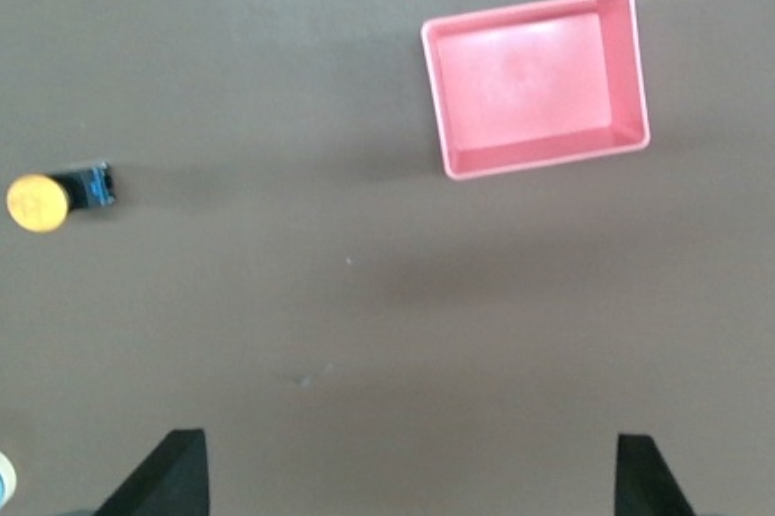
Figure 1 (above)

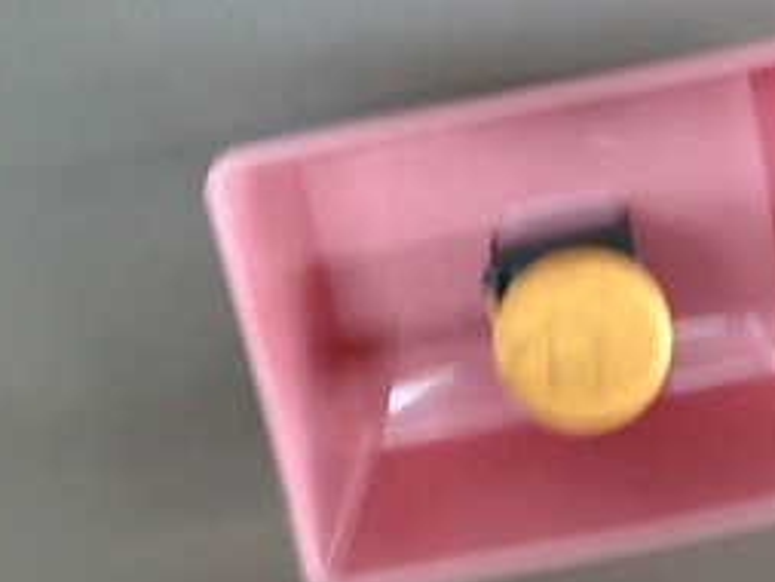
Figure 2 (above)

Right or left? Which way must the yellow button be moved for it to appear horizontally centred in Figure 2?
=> left
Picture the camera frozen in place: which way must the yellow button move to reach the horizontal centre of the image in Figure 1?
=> right
